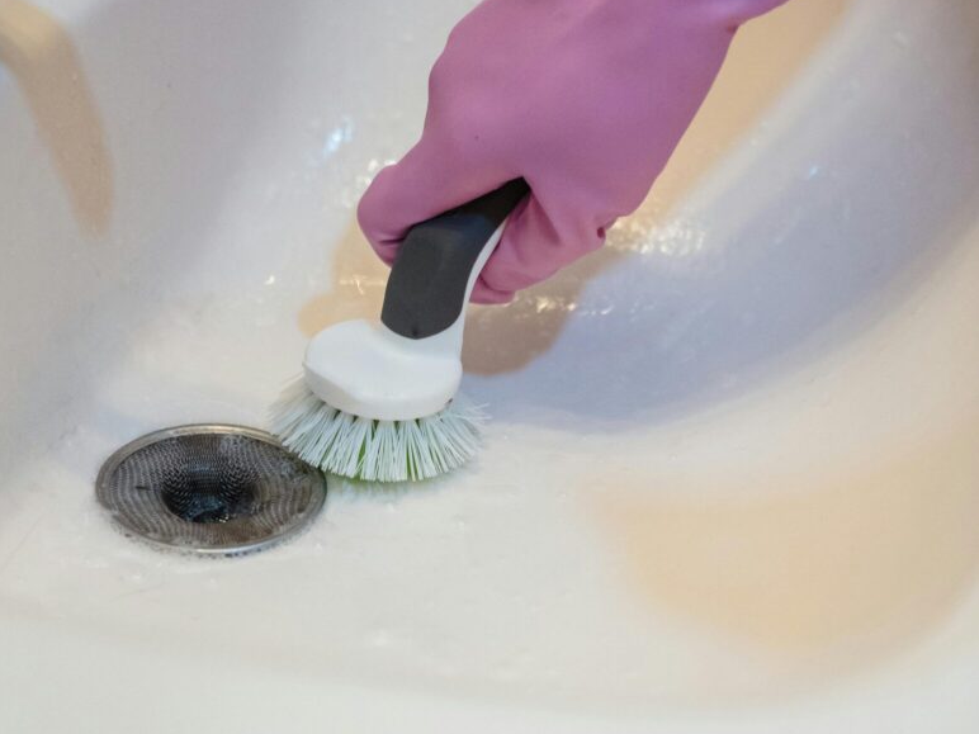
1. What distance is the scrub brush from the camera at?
~68.6 cm
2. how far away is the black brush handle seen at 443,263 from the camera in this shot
~67.3 cm
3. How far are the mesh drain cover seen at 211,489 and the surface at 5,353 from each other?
~7.8 cm
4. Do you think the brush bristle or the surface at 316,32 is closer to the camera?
the brush bristle
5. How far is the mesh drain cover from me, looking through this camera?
~69.8 cm
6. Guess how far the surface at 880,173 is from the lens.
~78.6 cm
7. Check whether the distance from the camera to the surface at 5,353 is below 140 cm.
yes
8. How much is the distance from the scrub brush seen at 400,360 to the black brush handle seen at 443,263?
~3.5 cm
